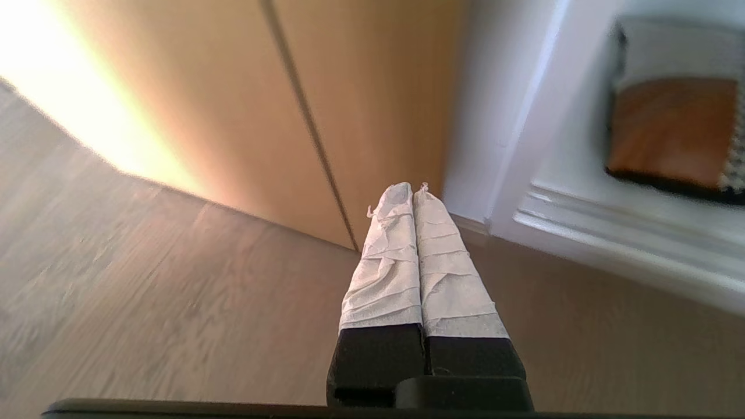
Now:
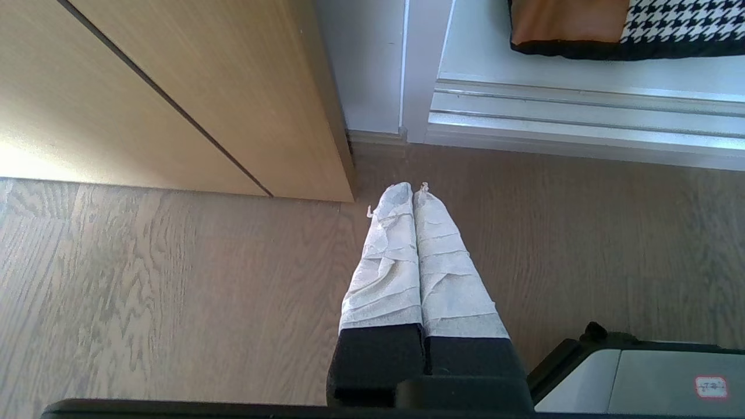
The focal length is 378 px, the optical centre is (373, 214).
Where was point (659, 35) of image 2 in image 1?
out of view
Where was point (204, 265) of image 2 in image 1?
[282, 295]
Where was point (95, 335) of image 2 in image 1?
[176, 329]
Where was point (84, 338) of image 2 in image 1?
[166, 329]
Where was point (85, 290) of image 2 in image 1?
[181, 288]
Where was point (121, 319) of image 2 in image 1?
[201, 322]
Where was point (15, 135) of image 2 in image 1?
[191, 153]
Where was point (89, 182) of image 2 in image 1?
[214, 202]
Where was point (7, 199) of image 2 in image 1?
[151, 201]
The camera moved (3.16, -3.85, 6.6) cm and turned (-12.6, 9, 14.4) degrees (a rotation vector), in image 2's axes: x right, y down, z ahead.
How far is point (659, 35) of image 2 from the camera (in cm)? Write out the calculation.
In image 1: out of view, so can't triangulate
Estimated depth ≈ 58.5 cm
